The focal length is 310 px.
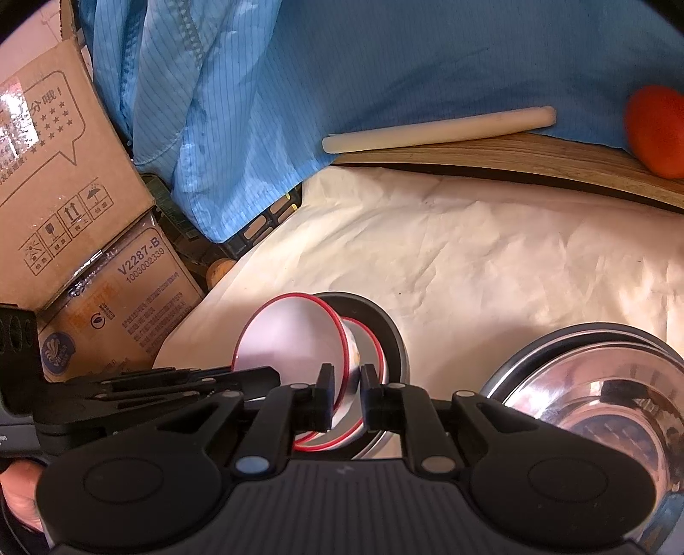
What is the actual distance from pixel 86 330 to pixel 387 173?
366 mm

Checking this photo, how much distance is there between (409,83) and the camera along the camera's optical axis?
256 mm

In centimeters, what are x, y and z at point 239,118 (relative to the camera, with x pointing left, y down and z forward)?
(9.5, -15.7, 23.4)

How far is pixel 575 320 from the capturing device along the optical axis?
0.180m

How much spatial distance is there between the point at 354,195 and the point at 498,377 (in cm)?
27.5

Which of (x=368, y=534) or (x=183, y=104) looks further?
(x=183, y=104)

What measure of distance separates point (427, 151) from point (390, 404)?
9.60 inches

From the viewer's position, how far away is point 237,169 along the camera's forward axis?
0.295 meters

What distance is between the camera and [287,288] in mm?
315

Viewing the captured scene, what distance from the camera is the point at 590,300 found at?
7.17 inches

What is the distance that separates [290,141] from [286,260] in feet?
0.442

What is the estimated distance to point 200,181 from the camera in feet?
0.849

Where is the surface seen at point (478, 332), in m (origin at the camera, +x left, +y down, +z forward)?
(-0.092, 0.025, 0.208)

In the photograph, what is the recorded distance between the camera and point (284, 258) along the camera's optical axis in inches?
13.11

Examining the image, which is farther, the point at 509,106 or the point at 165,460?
the point at 509,106

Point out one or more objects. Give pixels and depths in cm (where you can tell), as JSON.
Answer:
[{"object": "dark plate", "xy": [385, 329]}, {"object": "shiny steel bowl", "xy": [599, 397], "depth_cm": 13.2}]

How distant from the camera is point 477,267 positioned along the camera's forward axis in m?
0.243

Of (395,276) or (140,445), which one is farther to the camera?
(395,276)
